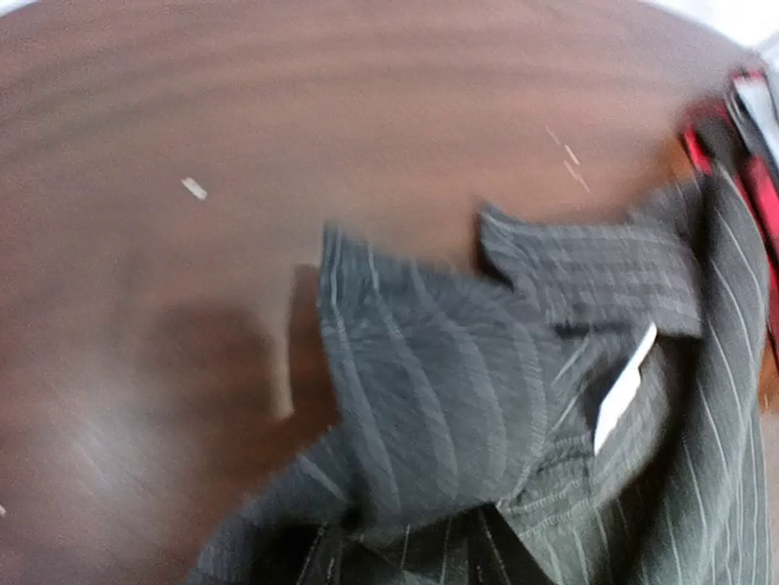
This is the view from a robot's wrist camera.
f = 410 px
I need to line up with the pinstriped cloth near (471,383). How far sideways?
Maybe 0.6 in to the right.
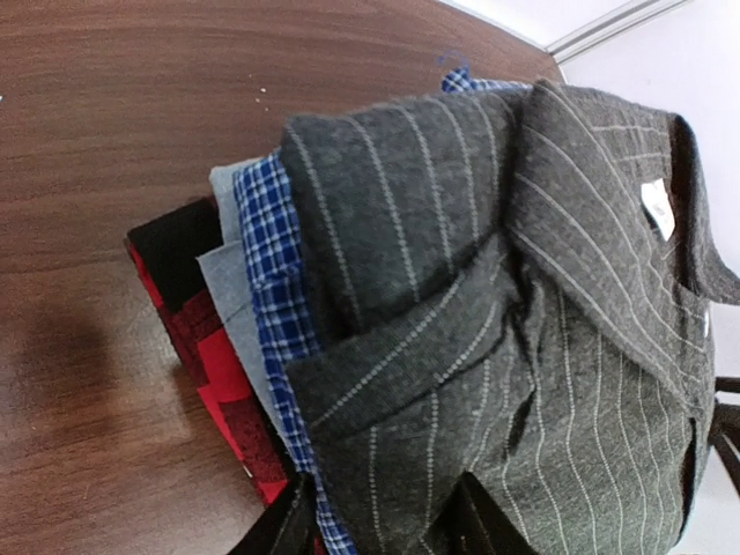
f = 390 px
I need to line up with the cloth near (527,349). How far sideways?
Maybe 1.4 in to the right.
